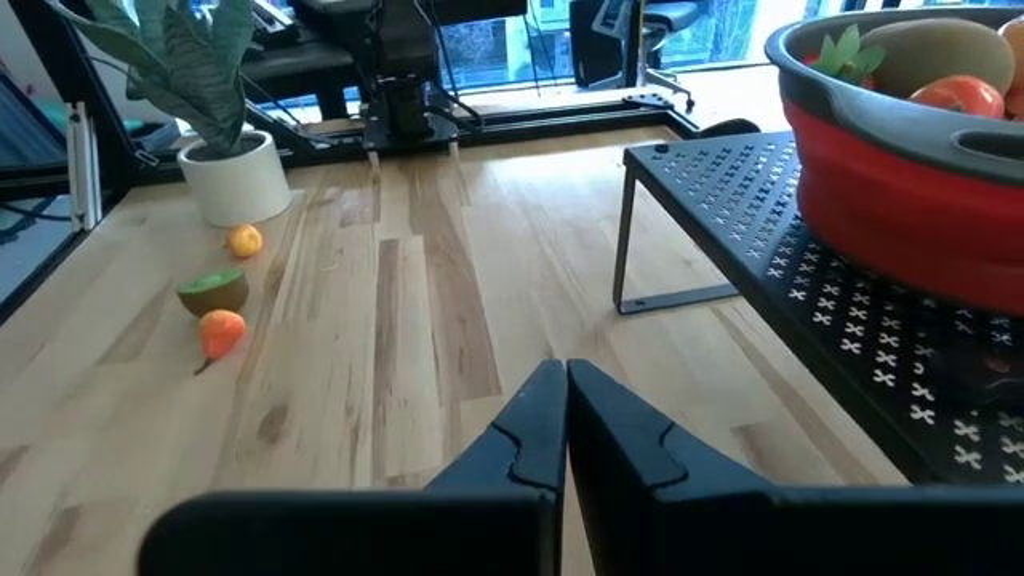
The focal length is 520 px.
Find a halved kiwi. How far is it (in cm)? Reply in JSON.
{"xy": [218, 290], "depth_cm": 40.9}
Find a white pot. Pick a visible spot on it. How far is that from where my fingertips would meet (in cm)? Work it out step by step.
Where the fingertips would meet: at (573, 376), depth ≈ 10.9 cm
White pot: at (240, 184), depth ≈ 54.1 cm
Ahead = object depth - fingertip depth = 54.1 - 10.9 = 43.2 cm
Right of the fingertips ≈ -30.7 cm
Down from the fingertips ≈ -12.7 cm
Straight-line distance = √(ahead² + right² + down²) = √(43.2² + (-30.7)² + (-12.7)²) = 54.5 cm
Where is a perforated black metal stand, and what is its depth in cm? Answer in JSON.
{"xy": [701, 295], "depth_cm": 43.2}
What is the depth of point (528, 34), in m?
3.35
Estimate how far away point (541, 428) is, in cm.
7.3
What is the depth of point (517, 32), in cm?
334.5
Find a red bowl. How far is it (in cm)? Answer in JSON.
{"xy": [936, 216], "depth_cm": 16.8}
